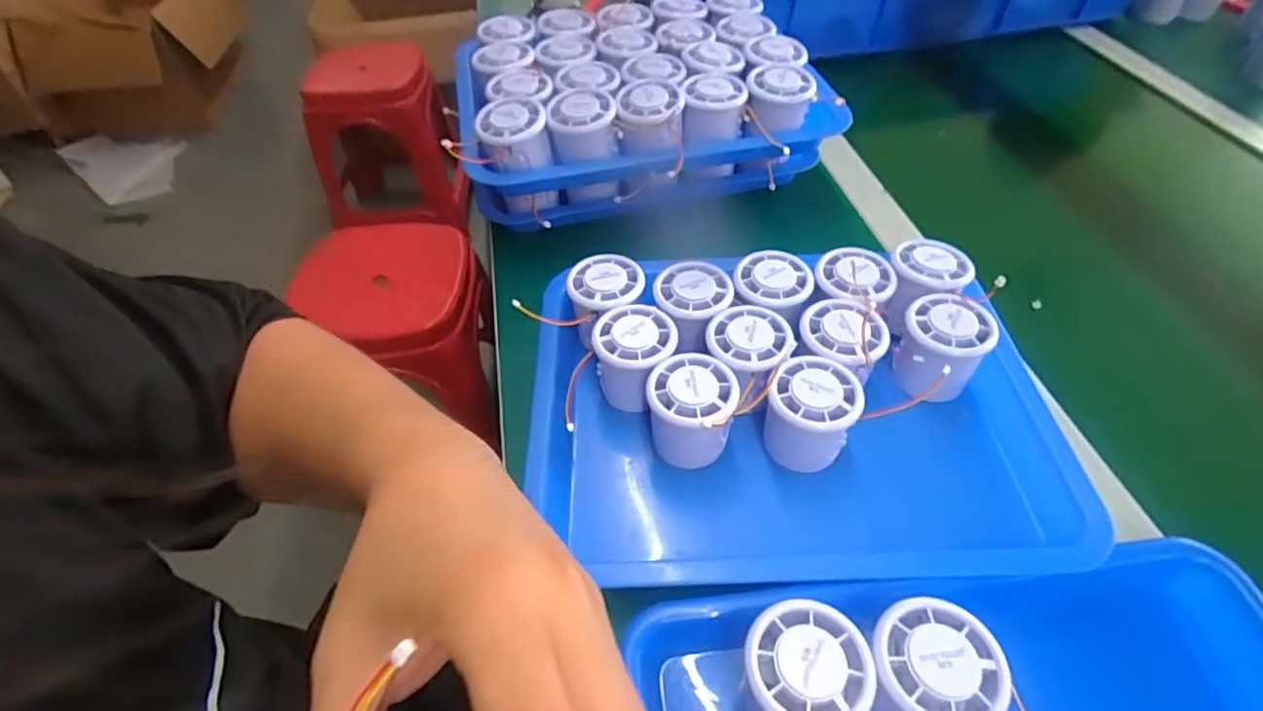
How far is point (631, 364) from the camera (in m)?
0.405
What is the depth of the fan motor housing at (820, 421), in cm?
39.7
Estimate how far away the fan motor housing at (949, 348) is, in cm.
42.6
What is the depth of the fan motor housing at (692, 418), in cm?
40.3
